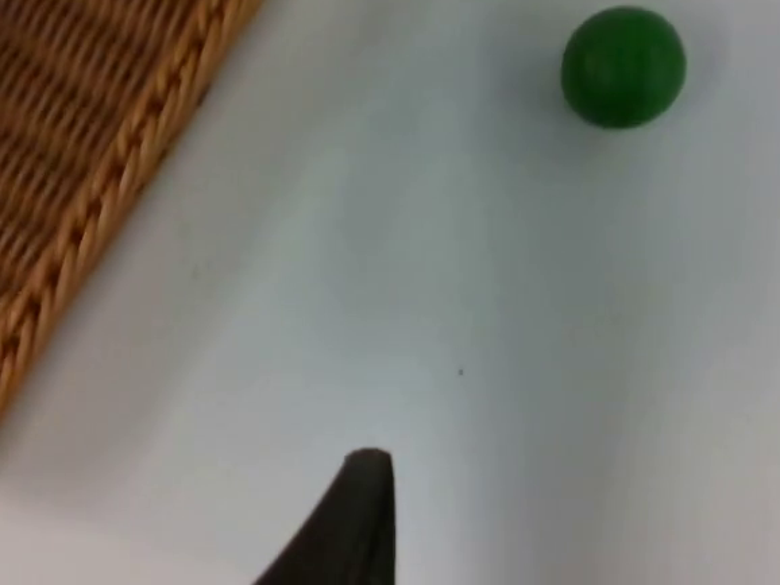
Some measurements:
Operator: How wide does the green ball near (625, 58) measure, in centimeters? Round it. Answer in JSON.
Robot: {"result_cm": 4}
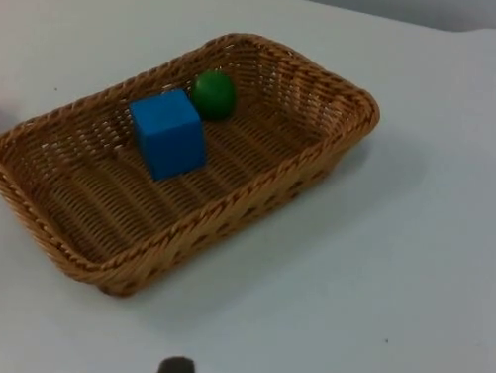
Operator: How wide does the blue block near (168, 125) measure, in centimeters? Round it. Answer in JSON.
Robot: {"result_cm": 5}
